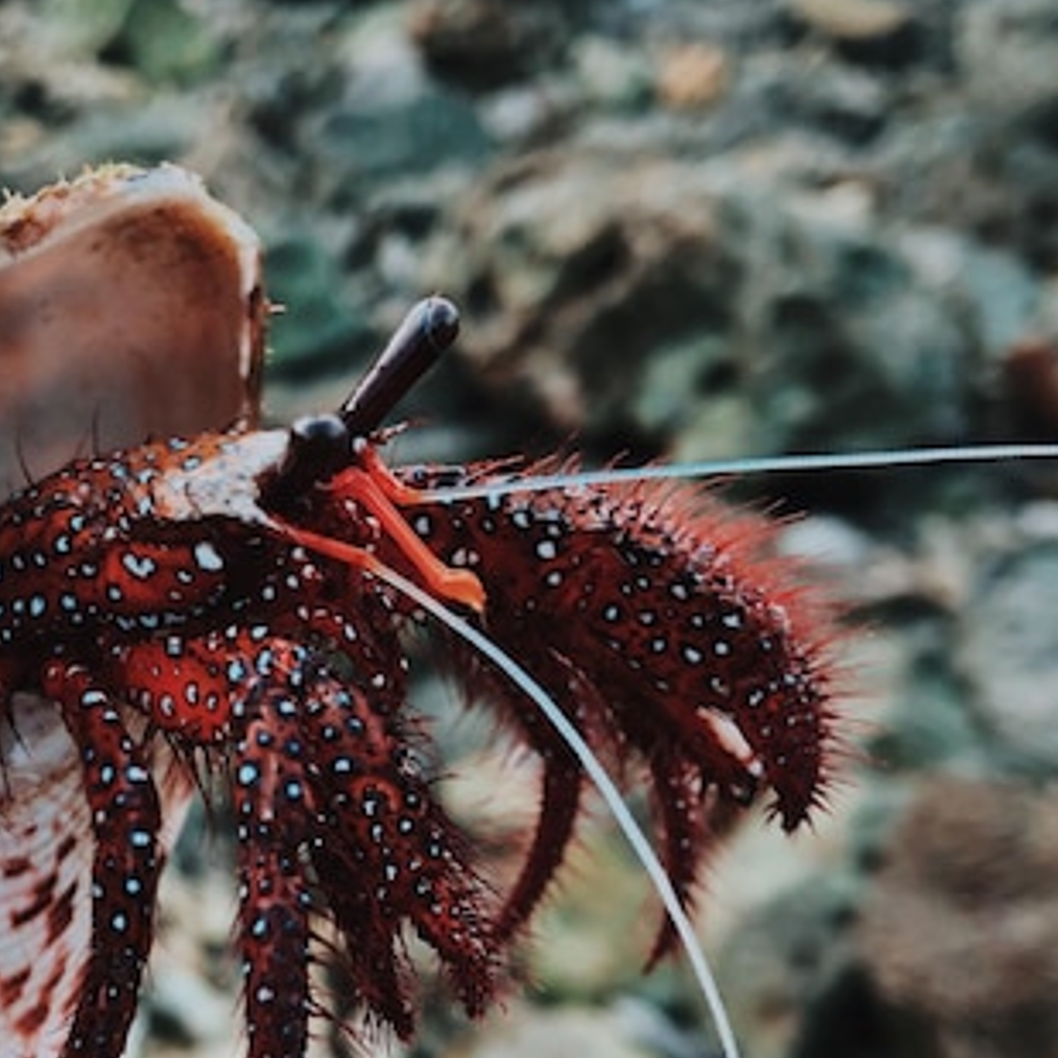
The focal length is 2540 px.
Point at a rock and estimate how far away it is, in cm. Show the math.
Pixel: (703, 306)
Endpoints: (429, 258), (984, 361)
Size in pixels = √((984 − 429)² + (361 − 258)²) = 564 px
Real size ≈ 29.2 cm
Distance from the camera = focal length × real size / size in pixels = 2540 × 29.2 / 564 = 131.5 cm
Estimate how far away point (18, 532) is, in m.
0.656
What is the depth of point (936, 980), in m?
1.045
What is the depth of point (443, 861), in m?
0.603
